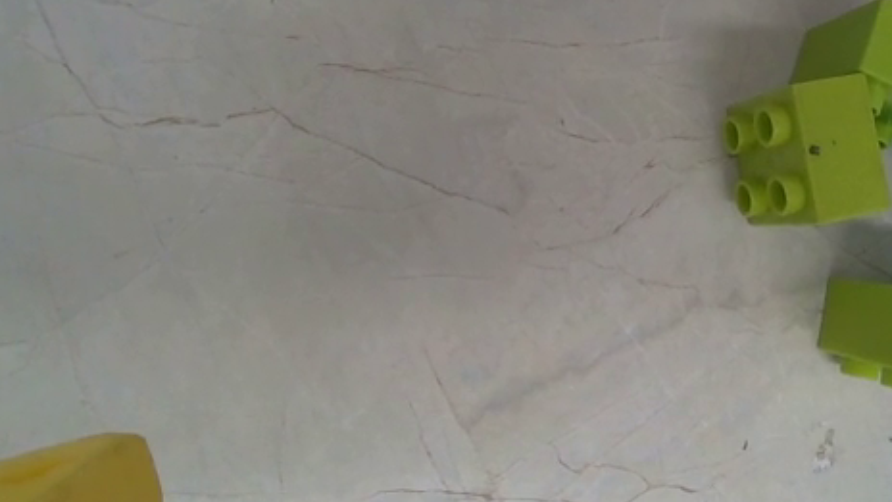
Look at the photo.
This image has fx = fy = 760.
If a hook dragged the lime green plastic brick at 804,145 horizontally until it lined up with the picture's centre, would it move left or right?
left
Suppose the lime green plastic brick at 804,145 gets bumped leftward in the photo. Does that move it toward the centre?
yes
